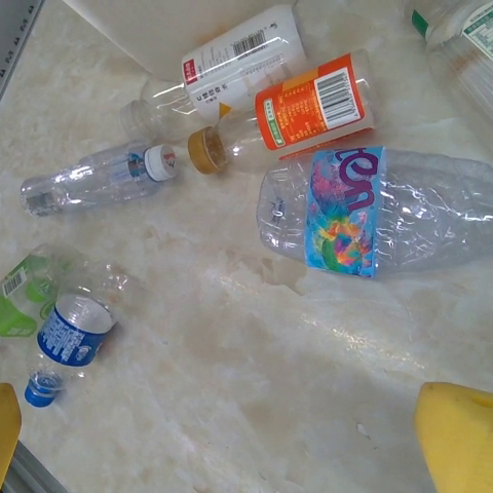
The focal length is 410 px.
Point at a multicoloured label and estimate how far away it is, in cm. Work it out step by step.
Position in the image: (343, 211)
Opposite edges: (337, 271), (347, 150)
Span in the image = √((347 - 337)² + (271 - 150)²) = 121 px
True span ≈ 8.4 cm
Depth = focal length × true span / span in the image = 410 × 8.4 / 121 = 28.5 cm
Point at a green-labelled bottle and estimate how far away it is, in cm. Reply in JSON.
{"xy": [14, 303], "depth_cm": 39.8}
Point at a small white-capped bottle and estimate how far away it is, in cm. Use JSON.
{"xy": [91, 177], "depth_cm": 41.4}
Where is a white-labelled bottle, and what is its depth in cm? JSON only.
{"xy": [240, 51], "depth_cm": 32.2}
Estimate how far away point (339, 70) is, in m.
0.281
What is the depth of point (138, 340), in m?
0.388
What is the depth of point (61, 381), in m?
0.410
